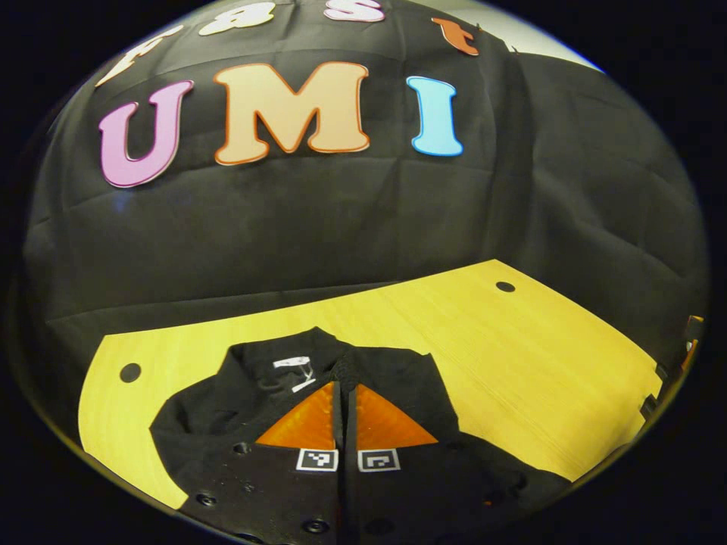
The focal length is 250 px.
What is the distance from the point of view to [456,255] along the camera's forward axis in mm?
659

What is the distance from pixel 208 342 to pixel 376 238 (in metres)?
0.454

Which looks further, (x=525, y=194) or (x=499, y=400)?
(x=525, y=194)

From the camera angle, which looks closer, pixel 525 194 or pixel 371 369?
pixel 371 369

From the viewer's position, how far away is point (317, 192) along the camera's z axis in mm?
489

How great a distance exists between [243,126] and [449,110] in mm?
500

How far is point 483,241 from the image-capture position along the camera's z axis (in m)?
0.640

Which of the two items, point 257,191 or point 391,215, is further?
point 391,215

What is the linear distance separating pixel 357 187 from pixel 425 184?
0.182 meters

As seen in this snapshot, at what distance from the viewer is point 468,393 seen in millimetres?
264

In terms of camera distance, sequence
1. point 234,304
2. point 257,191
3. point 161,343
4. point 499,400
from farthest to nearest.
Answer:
1. point 234,304
2. point 257,191
3. point 161,343
4. point 499,400

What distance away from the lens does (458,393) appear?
0.266m

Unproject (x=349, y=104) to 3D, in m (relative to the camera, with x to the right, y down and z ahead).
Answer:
(-0.022, -0.415, 0.402)

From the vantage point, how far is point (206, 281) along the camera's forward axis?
485 millimetres

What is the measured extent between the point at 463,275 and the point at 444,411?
0.437 meters

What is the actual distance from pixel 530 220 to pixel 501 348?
47.8 cm

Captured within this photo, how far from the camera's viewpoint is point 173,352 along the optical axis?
0.952 feet

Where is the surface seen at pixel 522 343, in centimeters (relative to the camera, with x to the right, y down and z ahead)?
(28.6, 14.1, 34.4)

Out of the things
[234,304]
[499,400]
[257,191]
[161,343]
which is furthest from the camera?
[234,304]

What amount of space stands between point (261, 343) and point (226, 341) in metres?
0.079

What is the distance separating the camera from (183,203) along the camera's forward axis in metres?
0.387

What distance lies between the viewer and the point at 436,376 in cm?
27.5

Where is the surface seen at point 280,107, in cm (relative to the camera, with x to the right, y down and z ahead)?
(-16.2, -38.9, 35.9)
